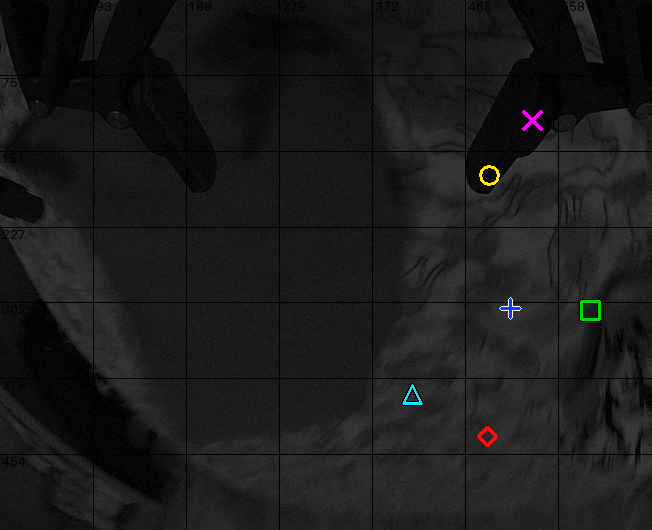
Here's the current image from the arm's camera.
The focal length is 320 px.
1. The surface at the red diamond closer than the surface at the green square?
no
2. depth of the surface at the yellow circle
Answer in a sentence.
The surface at the yellow circle has a depth from the camera of 0.091 m.
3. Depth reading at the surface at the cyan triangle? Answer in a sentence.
The surface at the cyan triangle has a depth from the camera of 0.391 m.
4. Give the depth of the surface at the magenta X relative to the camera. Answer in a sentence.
Along the camera's viewing axis, the surface at the magenta X is 0.064 m out.
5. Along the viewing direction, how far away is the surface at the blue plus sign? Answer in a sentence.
In camera coordinates, the surface at the blue plus sign has a depth of 0.287 m.
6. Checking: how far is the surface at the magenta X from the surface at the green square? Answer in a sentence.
The Euclidean distance from the surface at the magenta X to the surface at the green square measures 0.322 m.
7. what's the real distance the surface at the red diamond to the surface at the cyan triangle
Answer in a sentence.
A string stretched from the surface at the red diamond to the surface at the cyan triangle would measure 0.172 m.
